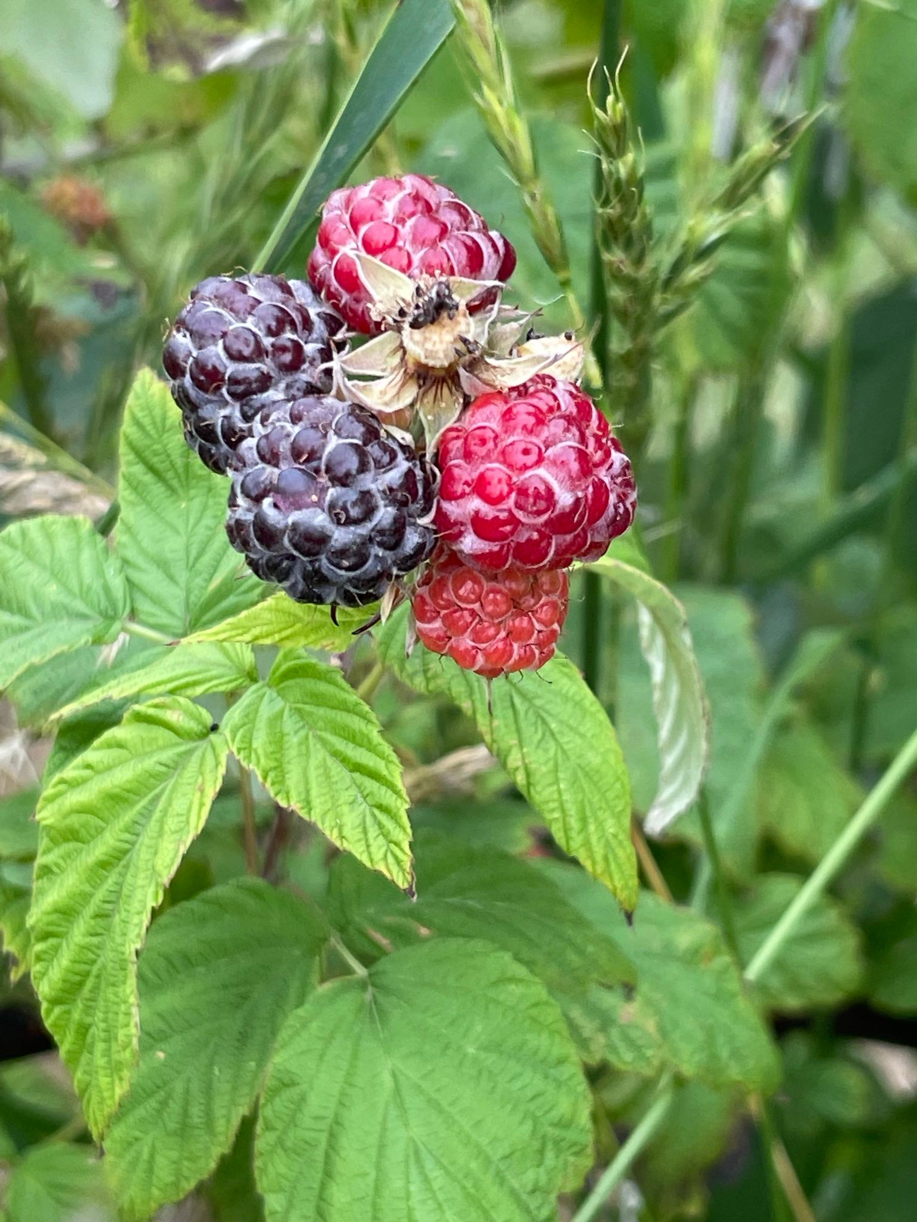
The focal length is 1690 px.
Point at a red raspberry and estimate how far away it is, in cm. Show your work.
Pixel: (401, 242)
Opposite edges: (311, 255), (501, 235)
Span in pixels = √((501 − 311)² + (255 − 235)²) = 191 px
Real span ≈ 1.2 cm
Depth = focal length × real span / span in pixels = 1690 × 1.2 / 191 = 10.6 cm
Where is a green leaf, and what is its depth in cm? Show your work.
Pixel: (114, 880)
Opposite edges: (92, 1129), (158, 700)
Span in pixels = √((158 − 92)² + (1129 − 700)²) = 434 px
Real span ≈ 2.8 cm
Depth = focal length × real span / span in pixels = 1690 × 2.8 / 434 = 10.9 cm
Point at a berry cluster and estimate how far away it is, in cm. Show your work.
Pixel: (377, 474)
Opposite edges: (277, 276), (560, 628)
Span in pixels = √((560 − 277)² + (628 − 276)²) = 452 px
Real span ≈ 2.8 cm
Depth = focal length × real span / span in pixels = 1690 × 2.8 / 452 = 10.5 cm
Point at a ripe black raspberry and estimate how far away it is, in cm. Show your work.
Pixel: (329, 503)
Opposite edges: (263, 411), (390, 582)
Span in pixels = √((390 − 263)² + (582 − 411)²) = 213 px
Real span ≈ 1.3 cm
Depth = focal length × real span / span in pixels = 1690 × 1.3 / 213 = 10.3 cm
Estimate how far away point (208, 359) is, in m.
0.106
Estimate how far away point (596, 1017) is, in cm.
13.0
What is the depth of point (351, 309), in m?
0.109
